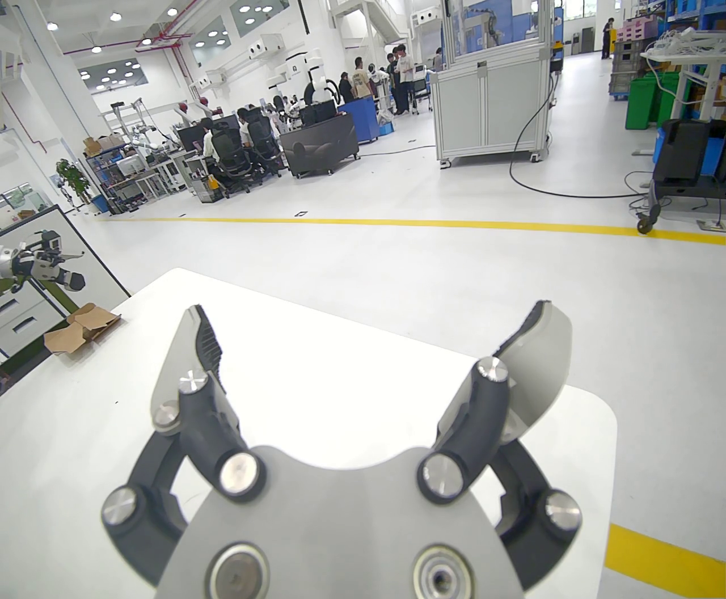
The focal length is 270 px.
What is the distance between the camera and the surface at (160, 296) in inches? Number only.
27.0
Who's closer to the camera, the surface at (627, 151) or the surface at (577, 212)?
surface at (577, 212)
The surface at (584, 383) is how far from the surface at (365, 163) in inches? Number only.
140.1
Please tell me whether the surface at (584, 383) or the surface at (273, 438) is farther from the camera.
surface at (584, 383)
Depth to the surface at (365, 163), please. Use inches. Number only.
145.7
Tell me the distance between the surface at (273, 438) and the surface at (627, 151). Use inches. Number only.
131.5
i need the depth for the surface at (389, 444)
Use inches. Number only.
11.0
